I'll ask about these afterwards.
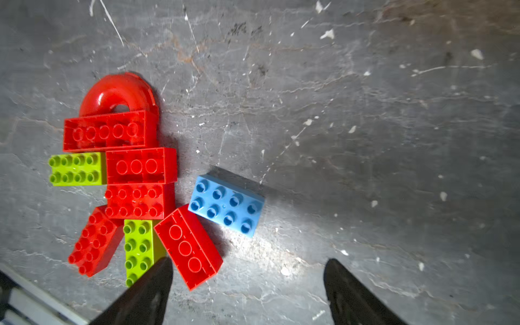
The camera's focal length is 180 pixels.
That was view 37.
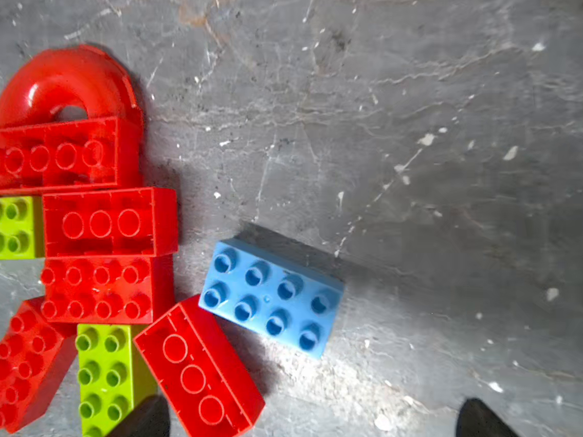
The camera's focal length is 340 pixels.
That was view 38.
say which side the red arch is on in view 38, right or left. Left.
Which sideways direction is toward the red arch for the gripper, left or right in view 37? Left.
